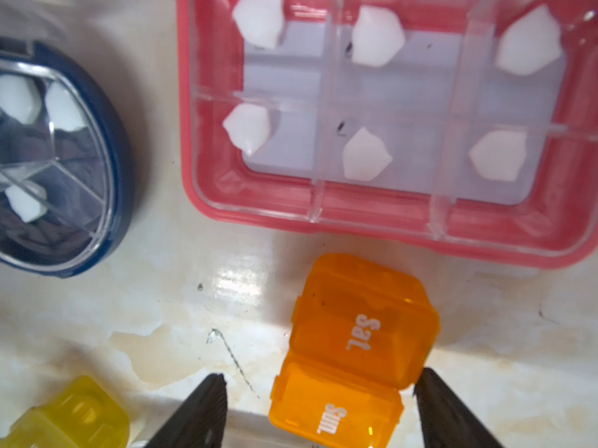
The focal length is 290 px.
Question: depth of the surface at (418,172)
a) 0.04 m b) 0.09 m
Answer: b

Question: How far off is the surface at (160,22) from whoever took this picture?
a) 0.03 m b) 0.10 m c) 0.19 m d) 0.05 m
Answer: b

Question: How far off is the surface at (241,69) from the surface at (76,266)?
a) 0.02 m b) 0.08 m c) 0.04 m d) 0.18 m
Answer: b

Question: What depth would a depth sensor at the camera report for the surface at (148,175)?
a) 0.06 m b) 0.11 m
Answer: b

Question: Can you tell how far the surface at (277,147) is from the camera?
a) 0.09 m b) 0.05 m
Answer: a

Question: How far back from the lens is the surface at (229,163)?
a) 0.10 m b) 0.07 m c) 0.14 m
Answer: a

